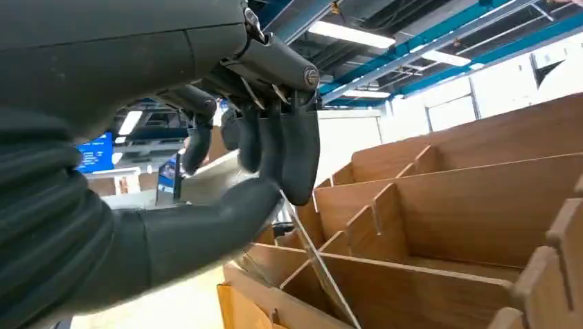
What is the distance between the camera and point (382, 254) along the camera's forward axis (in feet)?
0.62

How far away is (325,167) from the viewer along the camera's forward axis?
567 mm

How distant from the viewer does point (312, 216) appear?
28.2cm

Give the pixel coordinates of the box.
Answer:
[442,206]

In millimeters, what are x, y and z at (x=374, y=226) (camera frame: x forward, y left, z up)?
(187, -53, -39)

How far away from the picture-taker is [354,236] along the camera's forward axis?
0.18 meters

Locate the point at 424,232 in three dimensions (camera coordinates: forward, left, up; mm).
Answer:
(189, -86, -44)

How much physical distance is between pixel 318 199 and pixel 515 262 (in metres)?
0.16

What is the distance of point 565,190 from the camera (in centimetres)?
12.6

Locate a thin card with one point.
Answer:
[324, 269]

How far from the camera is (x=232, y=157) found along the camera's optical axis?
877 millimetres

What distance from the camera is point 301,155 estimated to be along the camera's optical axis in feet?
0.42

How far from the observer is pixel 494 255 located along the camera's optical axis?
156 millimetres
